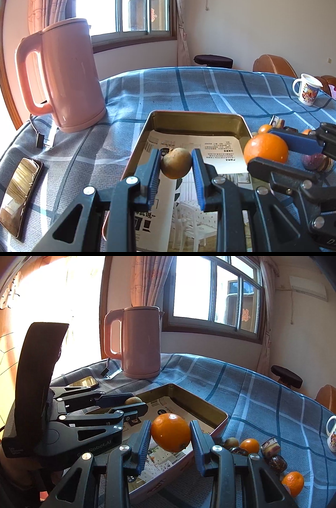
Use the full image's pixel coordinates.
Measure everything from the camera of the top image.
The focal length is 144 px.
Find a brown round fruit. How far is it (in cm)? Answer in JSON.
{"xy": [176, 166], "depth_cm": 10.6}
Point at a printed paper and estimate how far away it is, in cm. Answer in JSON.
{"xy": [217, 154], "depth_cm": 21.1}
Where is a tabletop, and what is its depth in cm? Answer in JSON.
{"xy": [203, 87], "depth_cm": 39.0}
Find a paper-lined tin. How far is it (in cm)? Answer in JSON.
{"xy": [196, 117], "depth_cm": 23.5}
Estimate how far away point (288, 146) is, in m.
0.099
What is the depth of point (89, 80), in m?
0.258
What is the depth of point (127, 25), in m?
1.300
